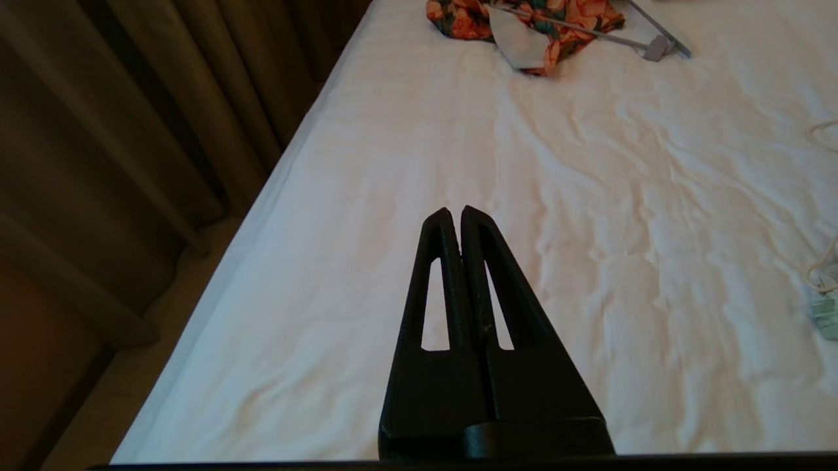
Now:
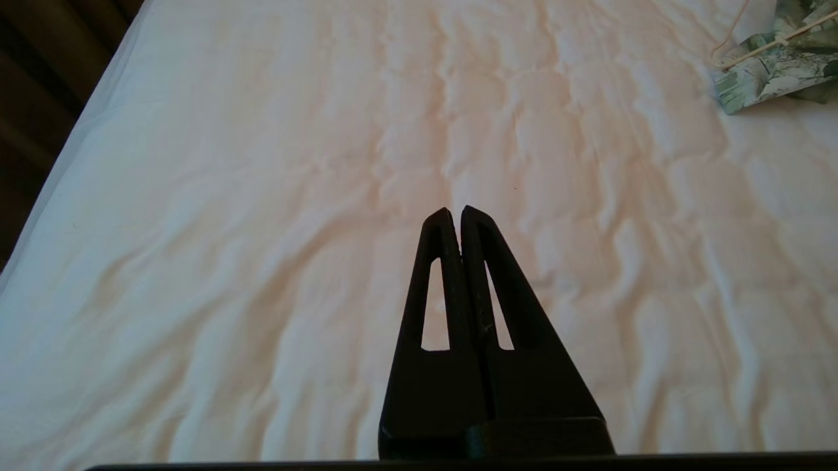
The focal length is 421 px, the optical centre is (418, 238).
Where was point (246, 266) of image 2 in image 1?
[356, 419]
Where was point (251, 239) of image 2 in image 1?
[362, 393]
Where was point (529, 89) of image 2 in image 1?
[620, 278]
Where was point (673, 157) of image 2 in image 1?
[761, 375]
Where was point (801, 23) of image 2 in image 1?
out of view
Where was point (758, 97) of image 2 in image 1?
out of view
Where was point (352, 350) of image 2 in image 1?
out of view
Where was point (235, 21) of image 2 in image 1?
[367, 174]
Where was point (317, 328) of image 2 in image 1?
out of view
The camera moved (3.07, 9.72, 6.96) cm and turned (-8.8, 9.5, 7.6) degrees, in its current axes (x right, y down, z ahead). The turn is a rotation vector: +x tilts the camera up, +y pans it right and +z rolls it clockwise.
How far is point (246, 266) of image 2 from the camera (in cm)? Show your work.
Match in image 1: (356, 419)
Lens distortion: small
With the camera's turn undone = (356, 419) rotated by (8.8, -9.5, -7.6) degrees = (308, 362)
Shift in y = 362 − 266 = 96 px
Pixels from centre = 362 − 238 = 124 px
Depth = (focal length × move down − pixels from centre × move ahead) ÷ shift = (421 × 9.72 − 124 × 6.96) ÷ 96 = (4092.12 − 863.04) ÷ 96 = 3229.08 ÷ 96 = 33.6 cm
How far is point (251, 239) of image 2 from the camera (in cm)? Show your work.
Match in image 1: (362, 393)
Lens distortion: small
With the camera's turn undone = (362, 393) rotated by (8.8, -9.5, -7.6) degrees = (310, 337)
Shift in y = 337 − 239 = 98 px
Pixels from centre = 337 − 238 = 99 px
Depth = (focal length × move down − pixels from centre × move ahead) ÷ shift = (421 × 9.72 − 99 × 6.96) ÷ 98 = (4092.12 − 689.04) ÷ 98 = 3403.08 ÷ 98 = 34.7 cm
